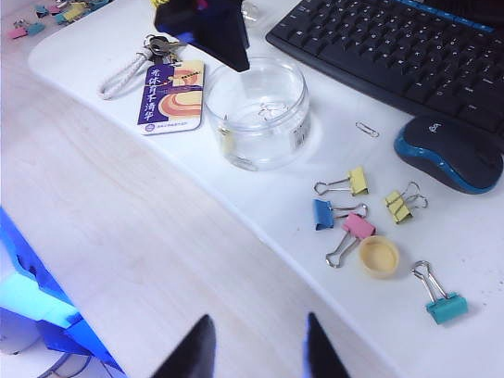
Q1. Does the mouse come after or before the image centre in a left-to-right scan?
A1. After.

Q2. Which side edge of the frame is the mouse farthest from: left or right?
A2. Left.

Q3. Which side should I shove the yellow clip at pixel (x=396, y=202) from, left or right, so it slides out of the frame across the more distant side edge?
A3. Right.

